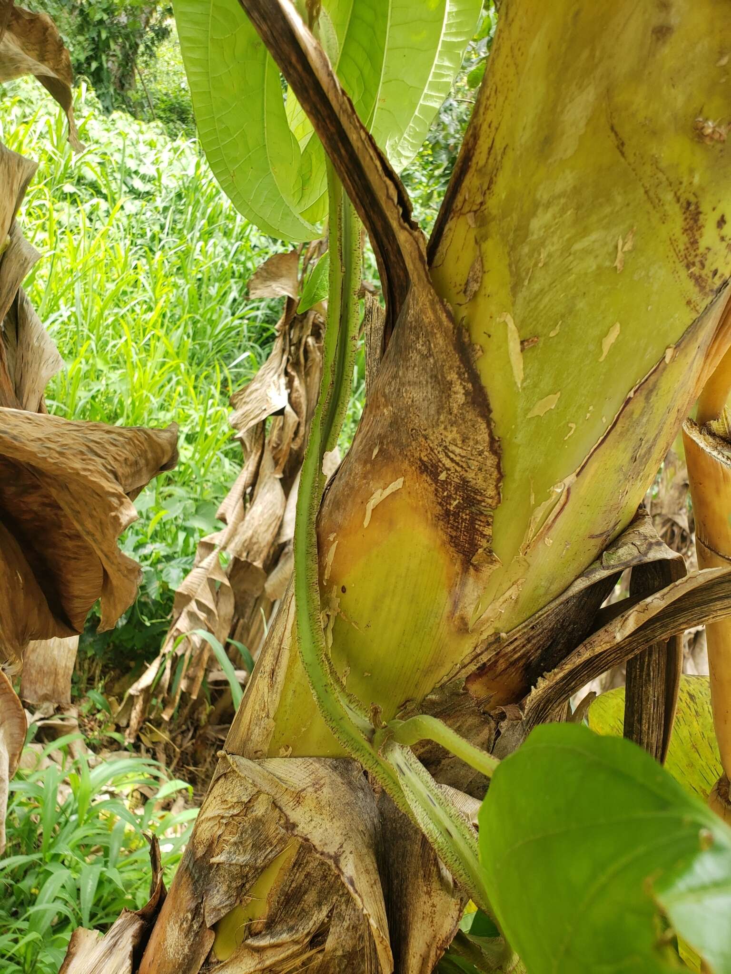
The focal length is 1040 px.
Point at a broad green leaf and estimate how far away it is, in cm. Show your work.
Pixel: (685, 733)
Edges: (602, 694), (720, 761)
Apparent span = √((720 − 602)² + (761 − 694)²) = 136 px
Real span ≈ 10.5 cm
Distance from the camera = focal length × real span ÷ apparent span = 1040 × 10.5 ÷ 136 = 80.3 cm
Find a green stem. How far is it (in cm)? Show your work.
Pixel: (439, 737)
Edges: (388, 723), (499, 762)
Apparent span = √((499 − 388)² + (762 − 723)²) = 118 px
Real span ≈ 5.6 cm
Distance from the camera = focal length × real span ÷ apparent span = 1040 × 5.6 ÷ 118 = 49.4 cm
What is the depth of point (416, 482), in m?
0.514
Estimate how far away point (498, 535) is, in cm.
51.0
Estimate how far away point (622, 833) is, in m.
0.345
